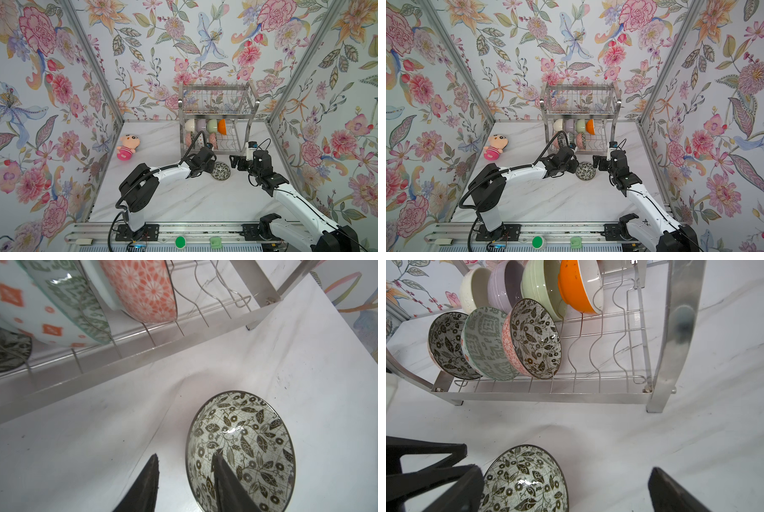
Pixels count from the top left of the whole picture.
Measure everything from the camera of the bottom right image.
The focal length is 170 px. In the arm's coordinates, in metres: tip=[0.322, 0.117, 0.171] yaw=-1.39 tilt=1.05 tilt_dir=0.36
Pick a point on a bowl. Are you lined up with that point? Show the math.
Bowl: pixel (528, 488)
Where the gripper would land if lowered vertically: (598, 485)
Offset right in the picture ≈ -0.099 m
Offset up in the picture ≈ -0.003 m
Picture right, in the arm's axes = (cos(yaw), sin(yaw)) = (cos(-1.39), sin(-1.39)) = (0.180, -0.984)
Picture up, in the arm's axes = (-sin(yaw), cos(yaw)) = (0.984, 0.180)
Move = offset right · picture right + offset up · picture up = -0.099 · (0.180, -0.984) + (-0.003) · (0.984, 0.180) = (-0.021, 0.097) m
New position = tip + move = (0.322, 0.117) + (-0.021, 0.097) = (0.301, 0.214) m
Distance to move = √((-0.021)² + 0.097²) = 0.099 m
Lined up (within 0.02 m)? 0.099 ≥ 0.02, so no
